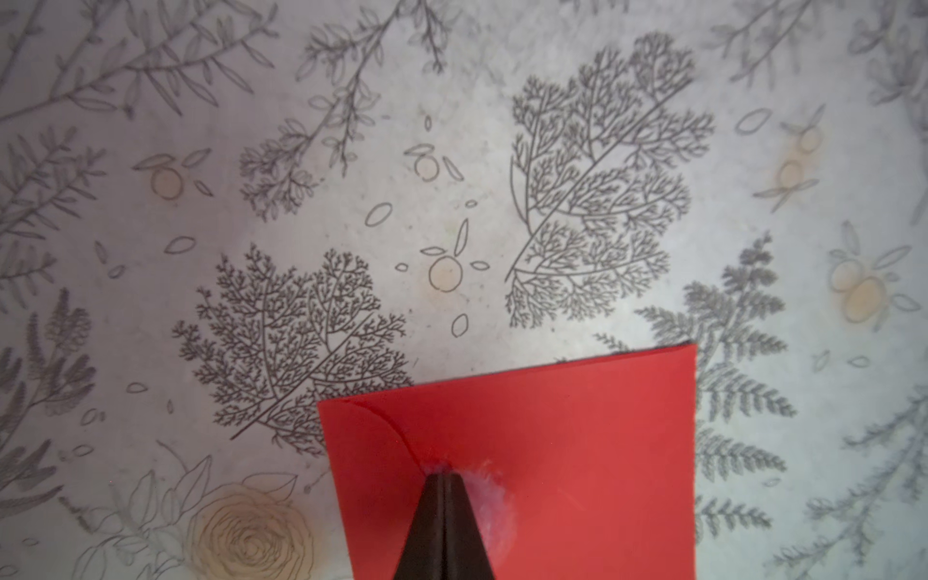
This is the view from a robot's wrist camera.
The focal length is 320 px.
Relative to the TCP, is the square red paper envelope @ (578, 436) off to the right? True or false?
true
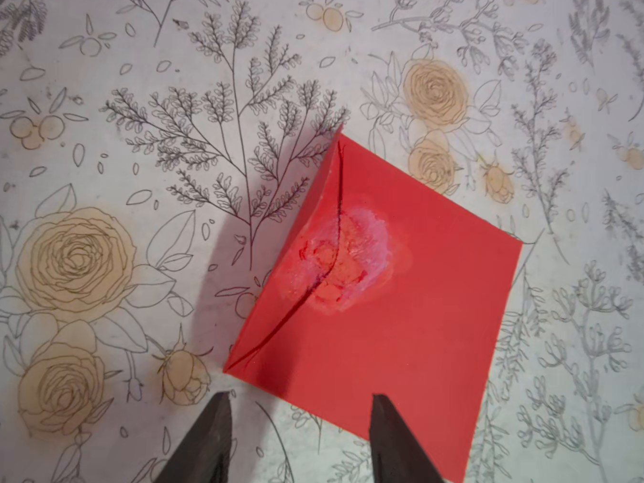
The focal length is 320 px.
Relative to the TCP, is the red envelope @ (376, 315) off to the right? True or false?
true
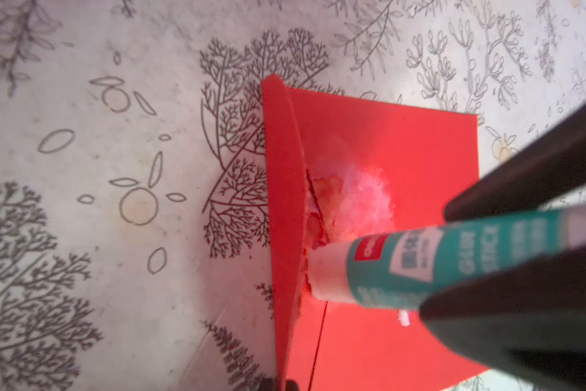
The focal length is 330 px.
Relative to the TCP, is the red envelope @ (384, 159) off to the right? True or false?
true
